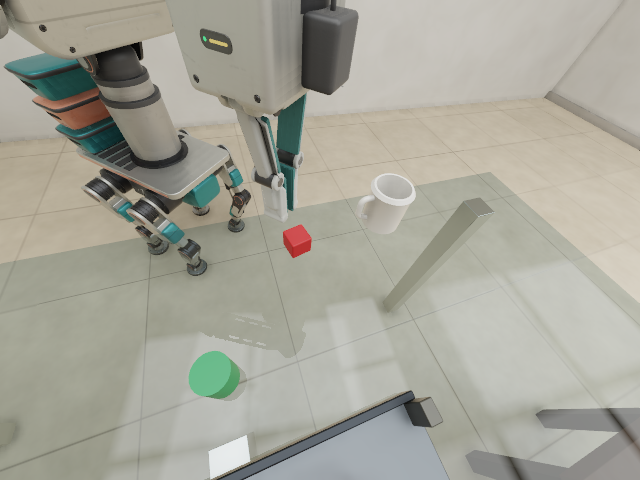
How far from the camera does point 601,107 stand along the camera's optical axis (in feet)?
8.923

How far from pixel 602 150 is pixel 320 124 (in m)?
2.894

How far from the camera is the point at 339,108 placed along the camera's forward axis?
91.29 inches

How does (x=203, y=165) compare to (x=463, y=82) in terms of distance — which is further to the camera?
(x=463, y=82)

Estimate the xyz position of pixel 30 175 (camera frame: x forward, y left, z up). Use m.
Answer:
(1.522, 1.850, 0.412)

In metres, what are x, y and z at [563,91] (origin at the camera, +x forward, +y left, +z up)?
(2.990, -3.056, 1.864)

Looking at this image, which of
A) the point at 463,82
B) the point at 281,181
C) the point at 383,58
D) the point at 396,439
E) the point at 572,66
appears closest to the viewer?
the point at 281,181

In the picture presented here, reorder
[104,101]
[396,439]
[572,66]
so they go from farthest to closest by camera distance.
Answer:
1. [572,66]
2. [104,101]
3. [396,439]

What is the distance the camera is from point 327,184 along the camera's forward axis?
68.31 inches

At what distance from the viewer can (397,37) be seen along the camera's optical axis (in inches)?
78.55

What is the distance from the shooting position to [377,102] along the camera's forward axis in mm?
2404

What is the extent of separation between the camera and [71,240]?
127.8cm

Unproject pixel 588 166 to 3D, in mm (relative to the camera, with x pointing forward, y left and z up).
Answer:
(2223, -2505, 686)

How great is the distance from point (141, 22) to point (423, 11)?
2239mm

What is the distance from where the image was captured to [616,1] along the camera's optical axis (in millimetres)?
2408

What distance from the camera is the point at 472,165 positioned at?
6.739 ft

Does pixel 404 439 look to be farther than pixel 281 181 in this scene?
Yes

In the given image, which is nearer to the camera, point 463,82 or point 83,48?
point 83,48

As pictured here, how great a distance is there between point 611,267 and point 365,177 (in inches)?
65.86

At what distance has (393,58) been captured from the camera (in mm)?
2118

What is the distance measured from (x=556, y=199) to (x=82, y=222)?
3.266 metres

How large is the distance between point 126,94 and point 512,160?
2753 millimetres

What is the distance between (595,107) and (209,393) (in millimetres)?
4492
